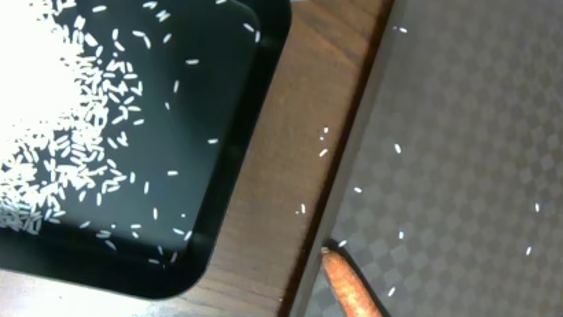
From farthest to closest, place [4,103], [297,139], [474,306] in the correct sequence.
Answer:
[474,306], [297,139], [4,103]

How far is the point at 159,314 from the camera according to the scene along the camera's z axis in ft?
0.914

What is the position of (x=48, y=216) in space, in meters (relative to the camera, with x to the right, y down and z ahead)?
(-0.126, 0.032, 0.262)

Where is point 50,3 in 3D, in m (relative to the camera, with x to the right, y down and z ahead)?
(-0.122, -0.082, 0.261)

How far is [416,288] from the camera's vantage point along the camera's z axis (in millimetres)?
314

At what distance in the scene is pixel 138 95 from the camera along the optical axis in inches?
10.68

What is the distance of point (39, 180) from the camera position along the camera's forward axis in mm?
261

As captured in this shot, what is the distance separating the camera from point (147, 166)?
0.895 ft

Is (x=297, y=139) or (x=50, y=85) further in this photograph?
(x=297, y=139)

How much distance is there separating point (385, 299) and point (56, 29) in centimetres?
26.2

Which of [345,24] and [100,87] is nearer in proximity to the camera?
[100,87]

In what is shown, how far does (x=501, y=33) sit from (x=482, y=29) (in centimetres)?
1.8

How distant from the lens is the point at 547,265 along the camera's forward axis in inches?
13.41

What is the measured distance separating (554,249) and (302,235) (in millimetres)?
219

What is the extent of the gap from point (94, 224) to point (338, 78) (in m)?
0.173

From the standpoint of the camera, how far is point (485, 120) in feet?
1.062

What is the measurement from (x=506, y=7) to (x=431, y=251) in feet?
0.639

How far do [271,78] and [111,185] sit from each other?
11.0cm

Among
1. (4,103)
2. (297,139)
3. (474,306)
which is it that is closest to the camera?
(4,103)

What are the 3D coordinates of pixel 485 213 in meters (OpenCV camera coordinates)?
(0.158, 0.042, 0.326)

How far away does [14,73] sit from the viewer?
0.258m

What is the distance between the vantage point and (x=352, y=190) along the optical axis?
301 millimetres

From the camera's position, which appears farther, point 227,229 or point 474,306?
point 474,306
